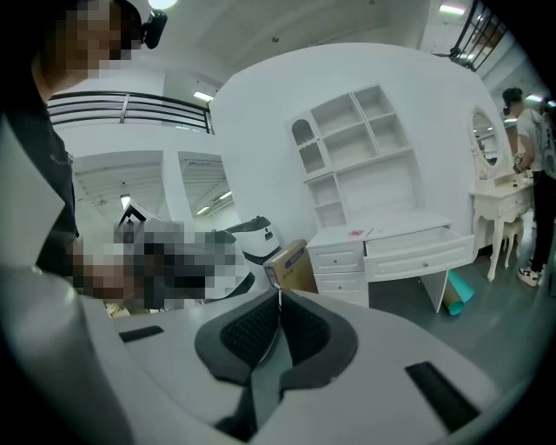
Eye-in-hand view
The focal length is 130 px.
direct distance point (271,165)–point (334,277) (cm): 147.5
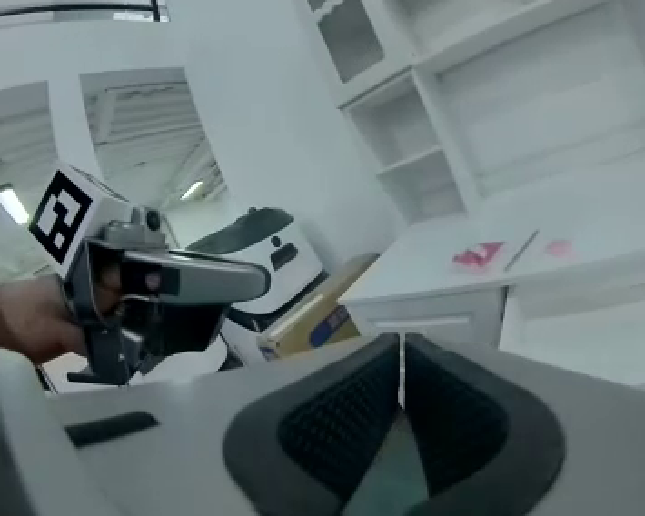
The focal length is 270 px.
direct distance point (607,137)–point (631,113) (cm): 11.5
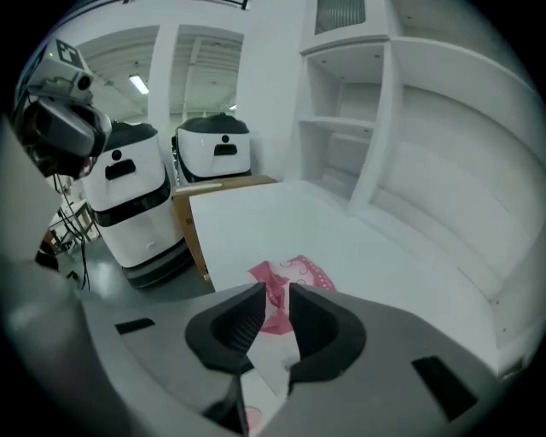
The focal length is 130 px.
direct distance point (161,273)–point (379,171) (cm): 134.1
